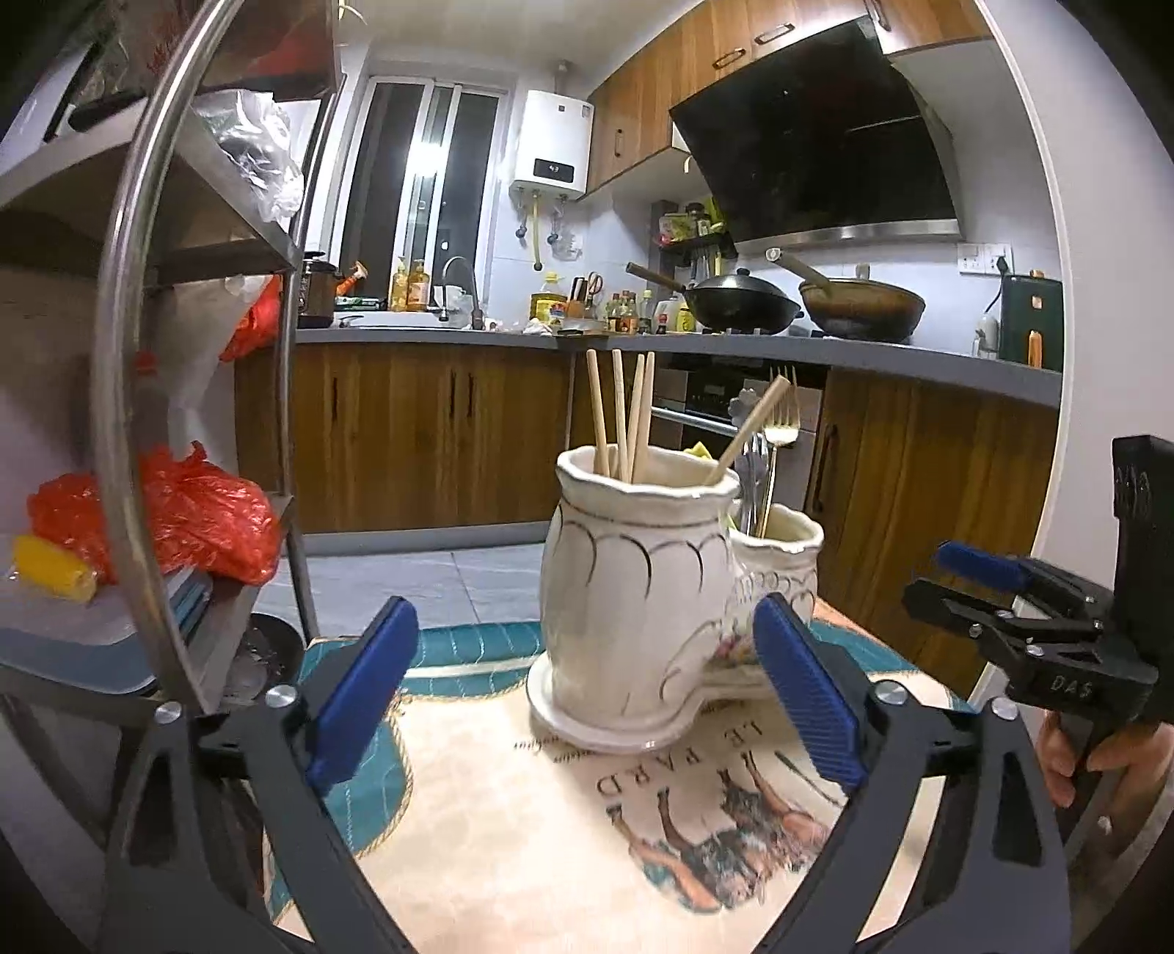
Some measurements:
Tell me the move, in the camera's own directions (left/right, up/down, forward/back), that brings the wooden chopstick at pixel <731, 452> to where the pale ceramic jar at pixel <637, 561> is. In millimeters, please.
Answer:
left: 46, down: 45, back: 22
Is the pale ceramic jar too wide to grasp if the fingers open to 50 millimetres?
Answer:
yes
